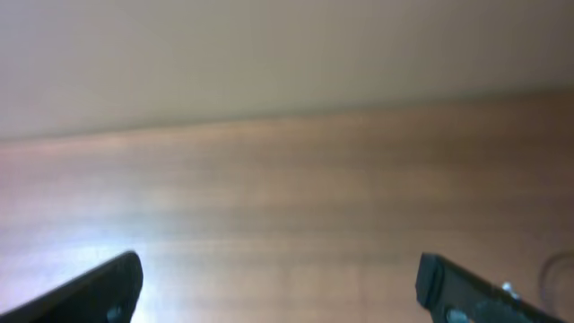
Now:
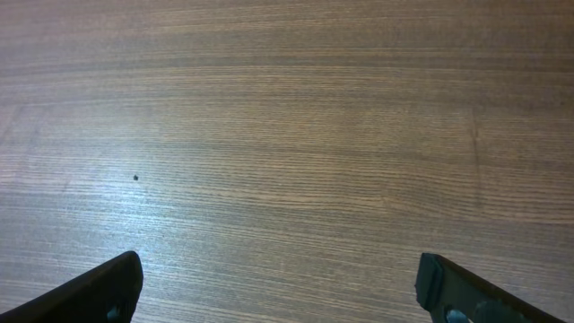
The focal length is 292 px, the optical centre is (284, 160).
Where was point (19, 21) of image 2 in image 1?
[43, 198]
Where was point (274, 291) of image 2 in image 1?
out of view
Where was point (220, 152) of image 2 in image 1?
[199, 309]
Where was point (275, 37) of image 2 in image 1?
[234, 211]
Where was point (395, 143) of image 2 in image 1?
[314, 294]
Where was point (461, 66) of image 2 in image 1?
[354, 232]
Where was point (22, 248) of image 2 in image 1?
out of view
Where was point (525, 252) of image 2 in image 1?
out of view
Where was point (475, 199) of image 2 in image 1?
out of view
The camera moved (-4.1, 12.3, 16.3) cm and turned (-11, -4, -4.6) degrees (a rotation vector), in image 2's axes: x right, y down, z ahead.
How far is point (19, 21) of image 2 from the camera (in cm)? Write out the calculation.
In image 1: (43, 198)
Lens distortion: small
Corrected for the turn = (43, 198) rotated by (11, 4, 4.6) degrees = (76, 124)
Shift in y = 124 − 21 = 103 px
Pixels from centre = 124 − 160 = -36 px
Depth = (focal length × move down − pixels from centre × move ahead) / shift = (292 × 12.3 − (-36) × 16.3) / 103 = (3591.6 − (-586.8)) / 103 = 4178.4 / 103 = 40.6 cm
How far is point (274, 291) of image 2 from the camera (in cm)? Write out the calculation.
In image 1: out of view, so can't triangulate
Estimated depth ≈ 22.1 cm
